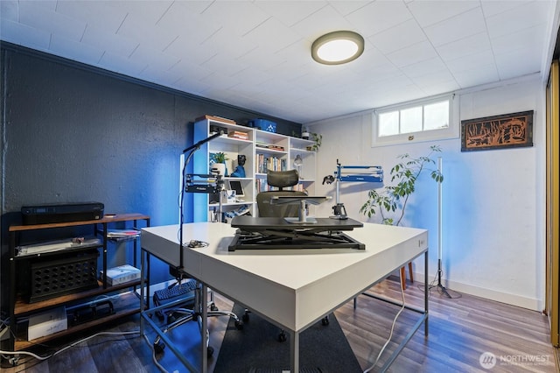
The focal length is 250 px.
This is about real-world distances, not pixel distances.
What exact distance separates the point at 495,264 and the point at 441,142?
5.11 ft

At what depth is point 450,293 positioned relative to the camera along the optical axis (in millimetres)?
2959

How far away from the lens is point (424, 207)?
132 inches

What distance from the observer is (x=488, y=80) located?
2.77 metres

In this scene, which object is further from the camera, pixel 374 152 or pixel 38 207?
pixel 374 152

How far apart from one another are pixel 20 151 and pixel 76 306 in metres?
1.47

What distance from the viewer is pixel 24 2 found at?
1.59 m

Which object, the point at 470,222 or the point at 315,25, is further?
the point at 470,222

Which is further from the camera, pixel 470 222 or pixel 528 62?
pixel 470 222

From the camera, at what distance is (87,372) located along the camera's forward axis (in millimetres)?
1674

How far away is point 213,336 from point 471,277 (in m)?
2.99

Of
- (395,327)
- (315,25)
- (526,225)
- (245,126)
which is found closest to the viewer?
(315,25)

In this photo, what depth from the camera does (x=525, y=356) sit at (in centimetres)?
183

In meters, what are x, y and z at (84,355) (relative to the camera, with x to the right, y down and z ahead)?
(-1.46, 1.26, 1.85)

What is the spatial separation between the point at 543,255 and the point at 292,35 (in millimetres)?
3244

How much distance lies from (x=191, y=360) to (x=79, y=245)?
1.33 meters

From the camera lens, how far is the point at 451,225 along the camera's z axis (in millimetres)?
3111

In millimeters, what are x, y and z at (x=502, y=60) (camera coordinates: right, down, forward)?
(2092, -1180, 2328)

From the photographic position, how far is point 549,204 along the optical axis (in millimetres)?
2334

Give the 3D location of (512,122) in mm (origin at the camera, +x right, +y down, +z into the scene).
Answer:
(2544, -704, 2713)

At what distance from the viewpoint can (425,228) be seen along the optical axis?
331cm

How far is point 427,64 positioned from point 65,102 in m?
3.48

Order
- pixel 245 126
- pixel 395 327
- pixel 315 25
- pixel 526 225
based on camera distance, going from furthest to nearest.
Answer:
pixel 245 126 > pixel 526 225 > pixel 395 327 > pixel 315 25
